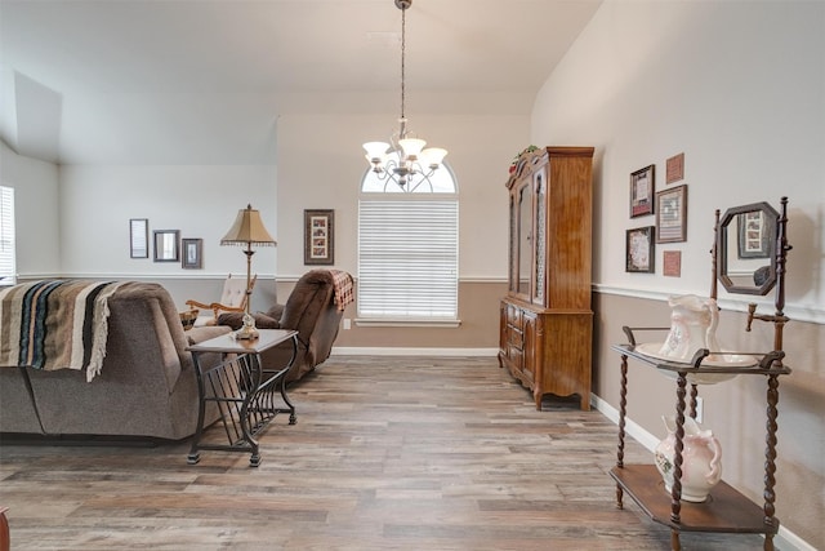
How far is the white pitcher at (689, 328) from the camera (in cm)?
162.7
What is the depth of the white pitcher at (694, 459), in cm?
166.8
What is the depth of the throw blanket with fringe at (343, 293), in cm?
388.1
